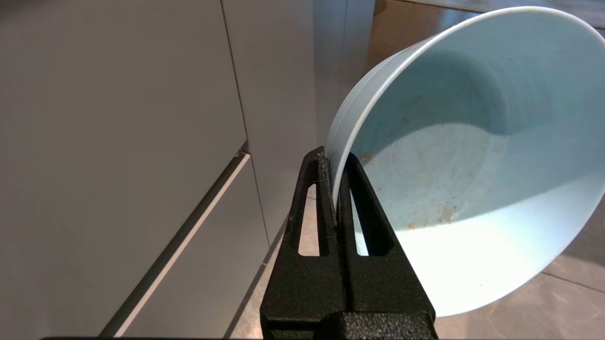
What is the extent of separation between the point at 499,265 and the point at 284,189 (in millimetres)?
537

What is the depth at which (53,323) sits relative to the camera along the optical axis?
25.0 centimetres

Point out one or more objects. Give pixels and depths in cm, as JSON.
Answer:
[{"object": "pale light-blue dish", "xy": [478, 155], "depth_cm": 22.2}]

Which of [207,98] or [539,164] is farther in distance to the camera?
[207,98]

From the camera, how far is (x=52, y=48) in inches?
7.84

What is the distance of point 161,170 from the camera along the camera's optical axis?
321 mm

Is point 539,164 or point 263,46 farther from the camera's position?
point 263,46

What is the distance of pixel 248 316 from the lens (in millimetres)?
729

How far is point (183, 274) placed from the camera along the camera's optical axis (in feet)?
1.332

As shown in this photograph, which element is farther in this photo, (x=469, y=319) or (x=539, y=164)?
(x=469, y=319)

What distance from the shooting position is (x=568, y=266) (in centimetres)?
82.6

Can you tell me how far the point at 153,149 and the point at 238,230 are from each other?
26.6cm

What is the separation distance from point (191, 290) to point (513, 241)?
390 millimetres

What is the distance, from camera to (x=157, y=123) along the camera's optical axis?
299 mm

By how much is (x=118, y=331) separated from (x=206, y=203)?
171mm

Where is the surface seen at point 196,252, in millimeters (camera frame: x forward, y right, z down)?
(422, -141, 110)

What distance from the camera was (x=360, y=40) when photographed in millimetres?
1000

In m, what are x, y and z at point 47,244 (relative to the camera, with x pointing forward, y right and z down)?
(0.229, -0.185, 0.054)
